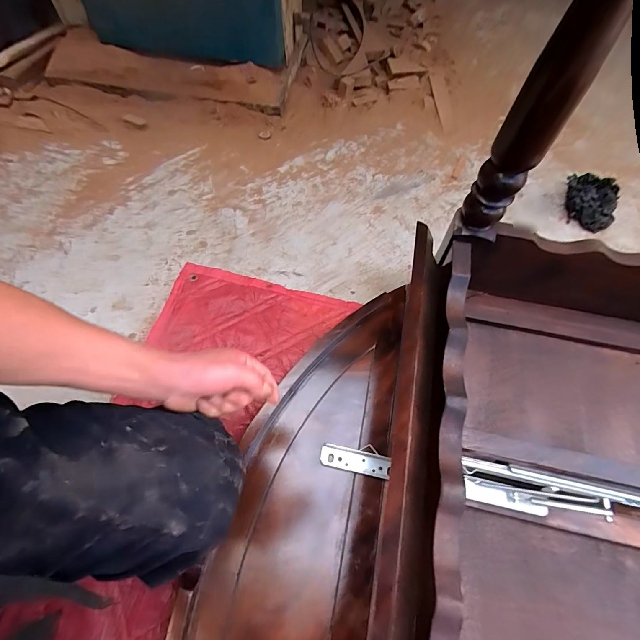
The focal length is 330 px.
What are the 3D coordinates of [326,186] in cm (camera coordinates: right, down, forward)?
(1.8, -37.8, 94.1)

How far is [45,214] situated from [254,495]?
2.851ft

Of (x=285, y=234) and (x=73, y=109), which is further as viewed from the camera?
(x=73, y=109)

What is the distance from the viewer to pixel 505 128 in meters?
0.438

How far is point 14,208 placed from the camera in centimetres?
86.1

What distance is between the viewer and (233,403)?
38.2 cm

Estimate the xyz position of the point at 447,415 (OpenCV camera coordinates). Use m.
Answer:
(0.173, 0.130, 0.453)

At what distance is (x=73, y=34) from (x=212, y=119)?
0.539m

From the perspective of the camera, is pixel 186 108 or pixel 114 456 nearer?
pixel 114 456

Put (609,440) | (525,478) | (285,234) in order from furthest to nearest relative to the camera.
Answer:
1. (285,234)
2. (609,440)
3. (525,478)

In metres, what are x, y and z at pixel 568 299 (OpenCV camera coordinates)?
(0.518, -0.043, 0.696)

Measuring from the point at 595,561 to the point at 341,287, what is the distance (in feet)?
2.118

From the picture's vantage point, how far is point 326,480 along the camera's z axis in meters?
0.555

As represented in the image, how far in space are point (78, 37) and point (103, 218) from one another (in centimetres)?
68.6

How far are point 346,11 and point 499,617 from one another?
195.6 cm

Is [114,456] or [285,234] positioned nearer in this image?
[114,456]

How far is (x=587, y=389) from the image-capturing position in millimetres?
655

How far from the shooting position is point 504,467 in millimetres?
488

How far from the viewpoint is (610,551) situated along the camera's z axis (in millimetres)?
526

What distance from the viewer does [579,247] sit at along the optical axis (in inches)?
23.13

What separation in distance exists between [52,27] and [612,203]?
66.93 inches

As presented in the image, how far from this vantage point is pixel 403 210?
0.893m

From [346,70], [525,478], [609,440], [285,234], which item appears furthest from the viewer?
[346,70]
